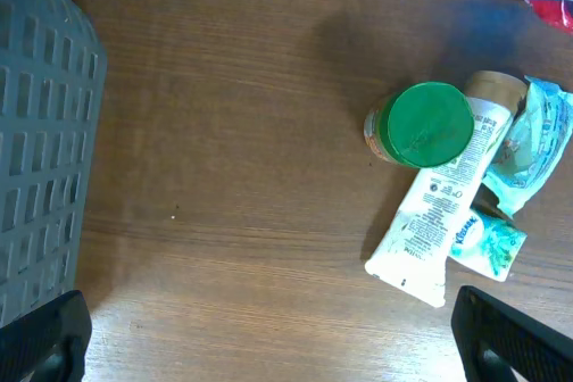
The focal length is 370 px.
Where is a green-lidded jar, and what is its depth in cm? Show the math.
Location: (421, 122)
Opposite edges: (406, 90), (432, 166)
Span in pixels = √((432 - 406)² + (166 - 90)²) = 80 px
True span ≈ 6.0 cm
Depth = focal length · true span / span in pixels = 370 · 6.0 / 80 = 27.8 cm
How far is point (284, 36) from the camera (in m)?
0.354
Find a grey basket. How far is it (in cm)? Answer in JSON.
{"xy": [8, 55], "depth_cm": 20.3}
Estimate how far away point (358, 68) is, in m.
0.355
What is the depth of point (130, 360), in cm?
39.1
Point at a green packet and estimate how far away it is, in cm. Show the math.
Location: (489, 240)
Opposite edges: (474, 269), (499, 218)
Span in pixels = √((499 - 474)² + (269 - 218)²) = 57 px
True span ≈ 5.3 cm
Depth = focal length · true span / span in pixels = 370 · 5.3 / 57 = 34.4 cm
